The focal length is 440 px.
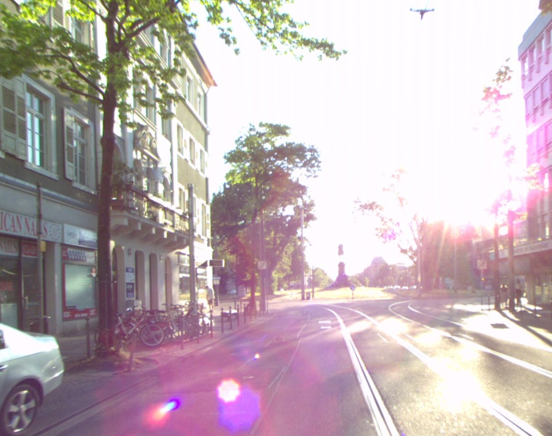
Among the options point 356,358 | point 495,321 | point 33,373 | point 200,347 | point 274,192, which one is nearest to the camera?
point 33,373

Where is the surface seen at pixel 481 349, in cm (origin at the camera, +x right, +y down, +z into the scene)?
(480, 301, 933)

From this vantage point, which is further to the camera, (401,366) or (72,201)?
(72,201)

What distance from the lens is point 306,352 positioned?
1084 centimetres

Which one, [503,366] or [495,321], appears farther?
[495,321]

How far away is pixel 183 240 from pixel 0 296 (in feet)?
39.1

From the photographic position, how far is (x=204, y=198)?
32.2 metres

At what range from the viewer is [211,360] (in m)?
10.6

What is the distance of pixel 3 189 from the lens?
12817 millimetres

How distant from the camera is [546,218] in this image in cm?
2884

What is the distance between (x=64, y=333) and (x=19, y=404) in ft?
34.4

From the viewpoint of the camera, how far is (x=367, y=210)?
62909 mm

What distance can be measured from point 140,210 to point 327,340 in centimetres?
1281

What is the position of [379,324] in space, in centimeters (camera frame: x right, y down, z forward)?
(414, 416, 1643)

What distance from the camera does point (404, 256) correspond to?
238 feet

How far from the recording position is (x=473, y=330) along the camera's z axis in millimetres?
13149

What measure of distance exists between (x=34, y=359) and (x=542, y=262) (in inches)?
1222

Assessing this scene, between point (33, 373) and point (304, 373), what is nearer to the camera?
point (33, 373)

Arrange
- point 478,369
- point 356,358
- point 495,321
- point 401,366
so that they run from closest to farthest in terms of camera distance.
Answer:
point 478,369 → point 401,366 → point 356,358 → point 495,321

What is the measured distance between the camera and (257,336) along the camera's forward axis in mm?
15657

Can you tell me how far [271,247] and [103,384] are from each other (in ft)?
192

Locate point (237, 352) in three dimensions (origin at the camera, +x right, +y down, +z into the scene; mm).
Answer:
(-986, 3674, 11726)

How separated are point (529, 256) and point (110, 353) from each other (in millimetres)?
25269
